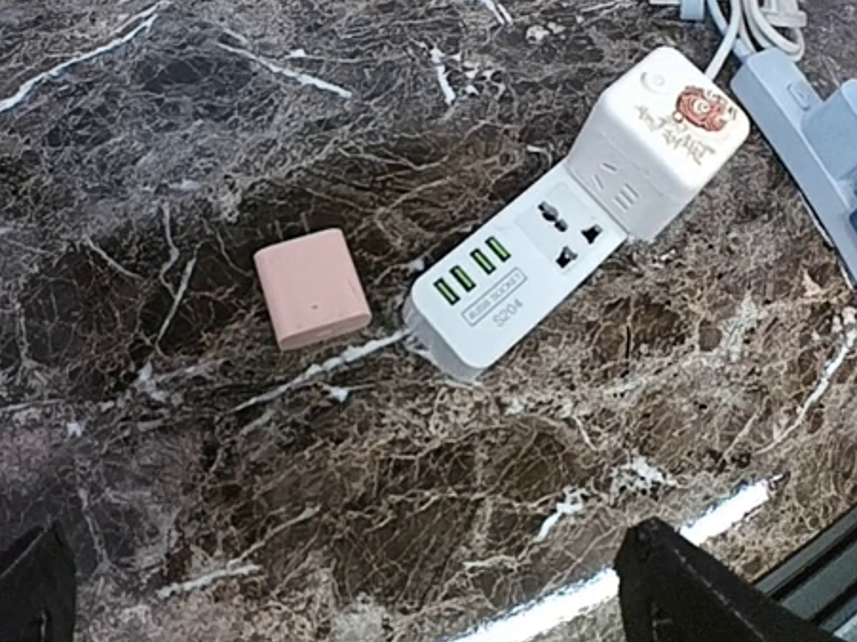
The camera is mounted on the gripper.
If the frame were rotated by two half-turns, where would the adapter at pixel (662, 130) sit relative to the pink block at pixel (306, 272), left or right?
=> Right
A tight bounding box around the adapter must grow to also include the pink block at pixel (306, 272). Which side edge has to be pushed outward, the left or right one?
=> Left
